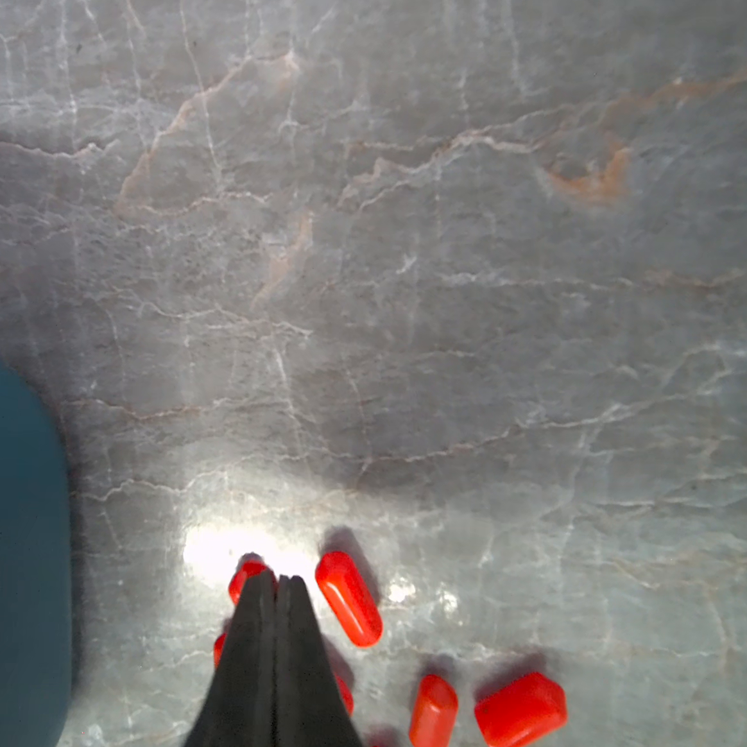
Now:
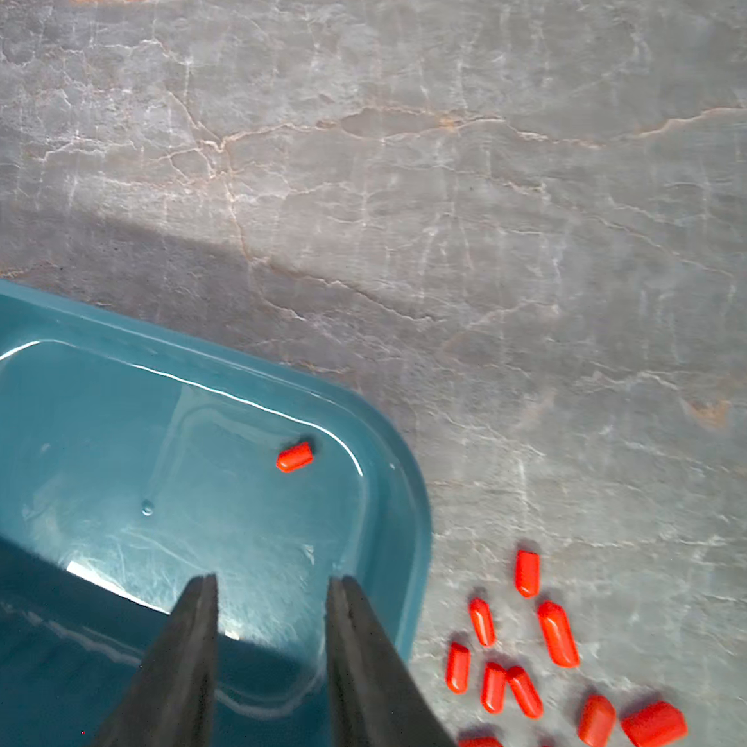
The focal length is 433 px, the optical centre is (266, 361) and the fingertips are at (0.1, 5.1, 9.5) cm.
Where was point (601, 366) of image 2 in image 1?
[384, 147]
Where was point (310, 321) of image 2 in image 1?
out of view
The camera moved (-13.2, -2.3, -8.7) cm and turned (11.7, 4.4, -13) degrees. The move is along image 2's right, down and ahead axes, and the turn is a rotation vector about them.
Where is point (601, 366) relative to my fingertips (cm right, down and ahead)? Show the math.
Match in image 1: (384, 147)
Lens distortion: small
With the camera's turn undone = (384, 147) rotated by (-11.7, -4.4, 13) degrees = (374, 275)
Shift in x = 374 - 601 = -227 px
Pixels from centre = 374 - 266 = 108 px
Depth = (focal length × move right - pixels from centre × move ahead) / shift = (433 × (-13.2) - 108 × (-8.7)) / (-227) = (-5715.6 - (-939.6)) / (-227) = -4776 / (-227) = 21.0 cm
Right of the camera = (x - centre x) × depth / focal length = (601 - 266) × 21.0 / 433 = 16.2 cm
Down from the camera = (y - centre y) × depth / focal length = (366 - 361) × 21.0 / 433 = 0.2 cm
Offset = (right, down, depth) - fingertips = (16.2, 0.2, 21.0) - (0.1, 5.1, 9.5) = (16.1, -4.9, 11.5) cm
Between the fingers? no
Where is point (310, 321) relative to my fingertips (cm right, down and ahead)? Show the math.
Match in image 1: out of view, so can't triangulate
Depth ≈ 22.6 cm
Right of the camera ≈ 2.3 cm
Down from the camera ≈ -1.9 cm
Offset = (right, down, depth) - fingertips = (2.3, -1.9, 22.6) - (0.1, 5.1, 9.5) = (2.2, -7.0, 13.1) cm
Between the fingers? no
